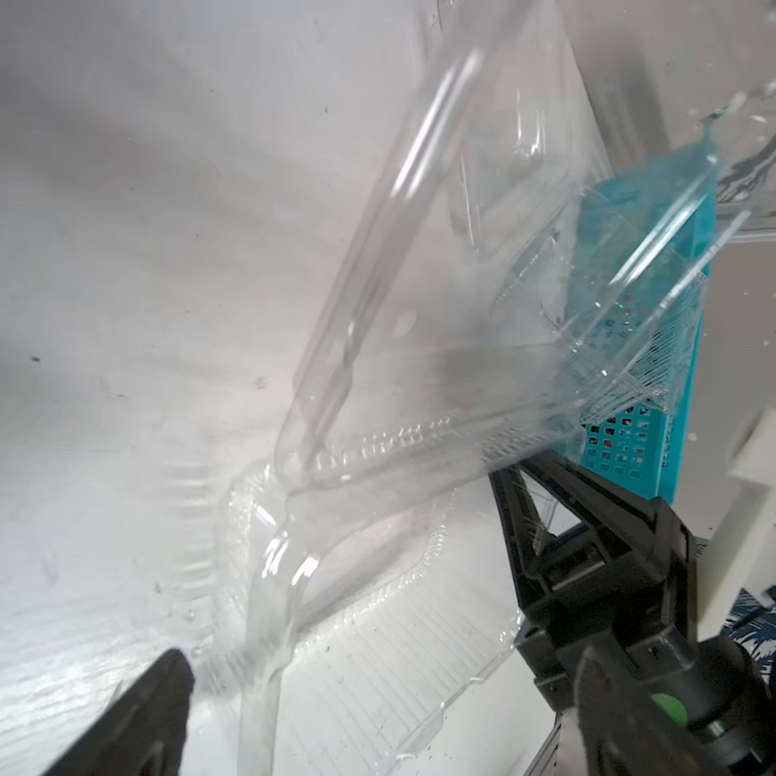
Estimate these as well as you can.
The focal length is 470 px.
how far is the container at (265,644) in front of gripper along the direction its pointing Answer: I'd say 0.071 meters.
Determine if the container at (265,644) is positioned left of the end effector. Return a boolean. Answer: True
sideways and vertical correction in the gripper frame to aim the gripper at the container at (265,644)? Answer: Go 0.049 meters left and 0.086 meters down.
